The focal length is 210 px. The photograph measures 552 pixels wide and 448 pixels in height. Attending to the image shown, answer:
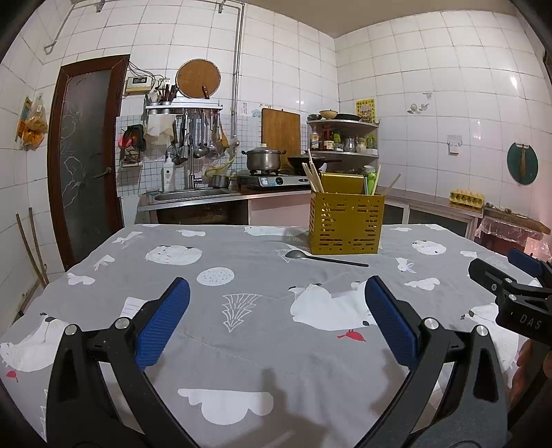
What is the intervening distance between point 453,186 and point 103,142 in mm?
2786

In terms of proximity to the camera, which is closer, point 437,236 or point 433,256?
point 433,256

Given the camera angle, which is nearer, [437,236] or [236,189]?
[437,236]

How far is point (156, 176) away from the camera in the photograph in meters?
1.373

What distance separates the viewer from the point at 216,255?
0.405 meters

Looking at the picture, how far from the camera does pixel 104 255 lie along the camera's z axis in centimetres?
34.1

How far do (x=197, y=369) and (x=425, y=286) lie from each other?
0.355m

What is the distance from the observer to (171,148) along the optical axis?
4.442ft

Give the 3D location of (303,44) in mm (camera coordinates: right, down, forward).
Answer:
(303, -1959, 1774)

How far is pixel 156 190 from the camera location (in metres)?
1.389

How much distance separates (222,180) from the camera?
5.006 feet

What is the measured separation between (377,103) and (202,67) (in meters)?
1.730

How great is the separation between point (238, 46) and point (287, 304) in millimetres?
2039

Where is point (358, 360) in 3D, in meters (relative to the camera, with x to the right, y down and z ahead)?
(0.083, 0.142, 0.168)

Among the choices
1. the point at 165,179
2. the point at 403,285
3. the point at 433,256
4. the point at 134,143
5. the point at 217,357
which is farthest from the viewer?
the point at 165,179

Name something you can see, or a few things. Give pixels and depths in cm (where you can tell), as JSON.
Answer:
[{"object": "round wooden board", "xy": [198, 79], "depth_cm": 133.0}, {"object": "steel sink", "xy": [197, 195]}, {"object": "lidded pot", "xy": [264, 159], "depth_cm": 141.5}, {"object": "walls", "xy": [304, 69], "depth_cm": 186.4}, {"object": "grey printed cloth", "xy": [242, 262], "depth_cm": 38.3}, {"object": "wall rack", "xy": [185, 109], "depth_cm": 129.1}]

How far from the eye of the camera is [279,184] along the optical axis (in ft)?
4.478

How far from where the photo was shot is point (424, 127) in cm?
146.1
